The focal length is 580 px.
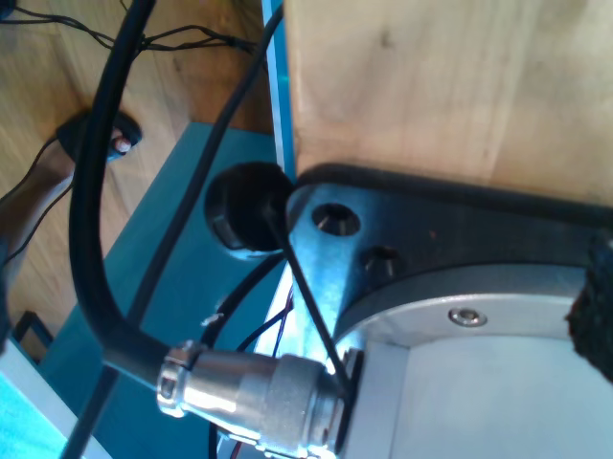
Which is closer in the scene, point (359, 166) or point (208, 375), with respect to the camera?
point (359, 166)

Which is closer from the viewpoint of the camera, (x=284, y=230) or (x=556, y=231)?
(x=556, y=231)

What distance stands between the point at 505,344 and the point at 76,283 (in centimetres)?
13.2

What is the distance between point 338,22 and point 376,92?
0.015 meters

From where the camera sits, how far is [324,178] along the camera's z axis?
128 mm

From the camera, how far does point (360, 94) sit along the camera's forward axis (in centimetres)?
11.4

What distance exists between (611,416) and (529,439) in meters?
0.017

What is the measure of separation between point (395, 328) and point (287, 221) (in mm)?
39

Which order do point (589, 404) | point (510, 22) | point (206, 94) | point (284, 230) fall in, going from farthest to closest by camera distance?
1. point (206, 94)
2. point (284, 230)
3. point (589, 404)
4. point (510, 22)

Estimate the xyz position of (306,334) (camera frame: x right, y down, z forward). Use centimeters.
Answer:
(0.1, 3.0, 17.2)

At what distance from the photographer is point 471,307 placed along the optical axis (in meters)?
0.134

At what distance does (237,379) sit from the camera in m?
0.152

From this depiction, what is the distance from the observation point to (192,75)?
123.6cm

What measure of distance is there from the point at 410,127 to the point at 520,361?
0.056m

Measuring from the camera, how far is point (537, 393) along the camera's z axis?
0.121m

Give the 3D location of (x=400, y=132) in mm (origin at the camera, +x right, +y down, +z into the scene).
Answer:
(20, -20, 118)

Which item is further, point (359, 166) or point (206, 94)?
point (206, 94)

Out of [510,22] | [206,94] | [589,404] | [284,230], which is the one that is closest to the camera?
[510,22]

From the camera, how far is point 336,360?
0.147 m

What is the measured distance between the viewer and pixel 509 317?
13.2 cm

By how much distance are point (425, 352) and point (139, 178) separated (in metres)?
1.483

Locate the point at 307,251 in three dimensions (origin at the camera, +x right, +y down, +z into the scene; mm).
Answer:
(1, 5, 148)

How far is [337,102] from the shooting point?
11.7cm
